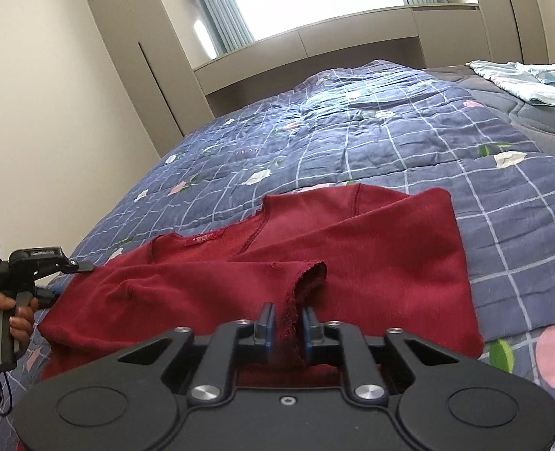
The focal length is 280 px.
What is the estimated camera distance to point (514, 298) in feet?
0.41

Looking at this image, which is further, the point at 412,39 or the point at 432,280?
the point at 412,39

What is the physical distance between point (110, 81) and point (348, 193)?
2003mm

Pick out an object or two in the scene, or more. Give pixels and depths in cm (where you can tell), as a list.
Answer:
- light blue folded cloth (528,80)
- cuff (311,278): 16.1 cm
- beige headboard ledge (358,33): 125.7 cm
- blue checked quilt (359,137): 40.6 cm
- cream wall (61,117)

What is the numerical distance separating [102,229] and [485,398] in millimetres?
718

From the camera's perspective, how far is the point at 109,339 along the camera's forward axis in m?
0.21

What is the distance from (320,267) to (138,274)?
20.3 centimetres

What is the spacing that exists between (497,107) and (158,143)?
2017 mm

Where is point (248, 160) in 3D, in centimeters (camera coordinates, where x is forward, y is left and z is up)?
(53.7, 5.7, 12.7)

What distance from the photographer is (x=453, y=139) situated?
0.30m

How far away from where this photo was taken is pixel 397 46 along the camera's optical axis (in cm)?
132.2

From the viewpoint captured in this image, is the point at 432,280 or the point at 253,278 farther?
the point at 253,278

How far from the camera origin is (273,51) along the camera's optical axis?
141.8 cm

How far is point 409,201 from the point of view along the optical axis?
0.20 m

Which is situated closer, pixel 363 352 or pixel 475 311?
pixel 363 352

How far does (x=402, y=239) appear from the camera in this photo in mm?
182

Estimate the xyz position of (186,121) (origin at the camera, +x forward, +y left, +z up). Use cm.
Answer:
(175.1, 62.0, 71.3)

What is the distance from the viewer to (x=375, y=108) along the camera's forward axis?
504mm
